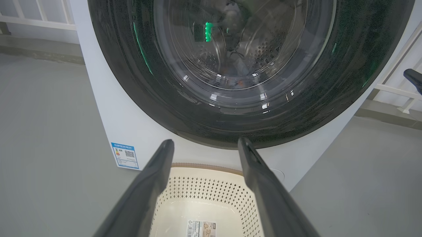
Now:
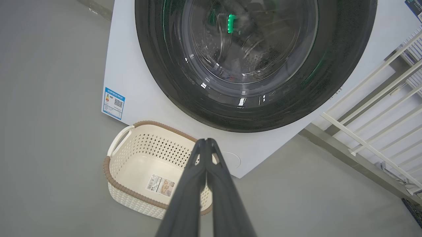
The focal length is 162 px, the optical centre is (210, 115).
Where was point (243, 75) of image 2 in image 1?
[254, 75]
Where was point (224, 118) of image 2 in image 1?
[249, 134]
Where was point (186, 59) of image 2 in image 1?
[180, 84]
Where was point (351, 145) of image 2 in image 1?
[399, 103]
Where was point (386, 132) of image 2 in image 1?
out of view
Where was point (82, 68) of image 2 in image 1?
[89, 126]
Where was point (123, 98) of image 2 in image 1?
[132, 148]
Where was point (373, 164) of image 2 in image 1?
out of view
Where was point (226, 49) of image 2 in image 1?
[224, 53]
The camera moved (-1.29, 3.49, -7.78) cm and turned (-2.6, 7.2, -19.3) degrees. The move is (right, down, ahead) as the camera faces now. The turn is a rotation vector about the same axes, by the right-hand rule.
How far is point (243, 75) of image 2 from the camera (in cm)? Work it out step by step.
In image 1: (254, 75)
Lens distortion: small
Without the rotation = (254, 75) rotated by (2.6, -7.2, 19.3) degrees = (245, 82)
Parallax in y = 82 - 75 = 7 px, too small to triangulate
Estimated depth ≈ 41.7 cm
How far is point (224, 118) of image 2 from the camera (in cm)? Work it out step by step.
In image 1: (249, 134)
Lens distortion: small
Without the rotation = (249, 134) rotated by (2.6, -7.2, 19.3) degrees = (221, 135)
Parallax in y = 135 - 118 = 17 px
Pixels from centre = 135 - 115 = 20 px
Depth = (focal length · move down - pixels from centre · move ahead) / parallax = (162 · 3.49 - 20 · (-7.78)) / 17 = (565.38 - (-155.6)) / 17 = 720.98 / 17 = 42.4 cm
